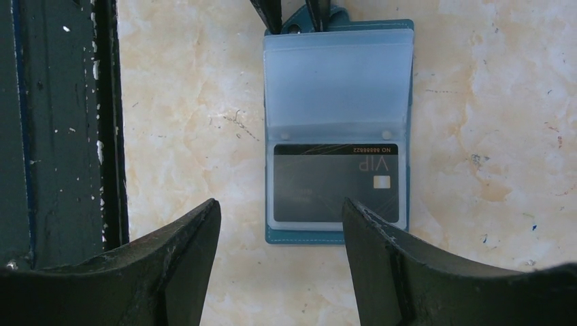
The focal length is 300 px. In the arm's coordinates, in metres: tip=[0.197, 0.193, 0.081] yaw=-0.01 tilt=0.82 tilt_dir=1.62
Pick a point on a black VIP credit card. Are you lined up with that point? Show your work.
Black VIP credit card: pixel (325, 173)
Spot straight below the gripper: (287, 190)
Offset right in the image ≈ 0.026 m
Offset up in the image ≈ 0.012 m
Image right, in the arm's axes = (cos(yaw), sin(yaw)) = (cos(-0.01), sin(-0.01)) = (1.000, -0.010)
Image up, in the arm's axes = (-sin(yaw), cos(yaw)) = (0.010, 1.000)
Move = offset right * image right + offset up * image up = 0.026 * (1.000, -0.010) + 0.012 * (0.010, 1.000) = (0.026, 0.012) m
Goal = tip + move = (0.197, 0.193) + (0.026, 0.012) = (0.223, 0.205) m
Distance to move = sqrt(0.026^2 + 0.012^2) = 0.029 m
Lined up (within 0.02 m)? 0.029 >= 0.02, so no
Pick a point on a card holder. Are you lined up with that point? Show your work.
Card holder: pixel (339, 70)
Spot straight below the gripper: (287, 190)
Offset right in the image ≈ 0.034 m
Offset up in the image ≈ 0.080 m
Image right, in the arm's axes = (cos(yaw), sin(yaw)) = (cos(-0.01), sin(-0.01)) = (1.000, -0.010)
Image up, in the arm's axes = (-sin(yaw), cos(yaw)) = (0.010, 1.000)
Move = offset right * image right + offset up * image up = 0.034 * (1.000, -0.010) + 0.080 * (0.010, 1.000) = (0.035, 0.080) m
Goal = tip + move = (0.197, 0.193) + (0.035, 0.080) = (0.232, 0.273) m
Distance to move = sqrt(0.035^2 + 0.080^2) = 0.087 m
Lined up (within 0.02 m)? 0.087 >= 0.02, so no
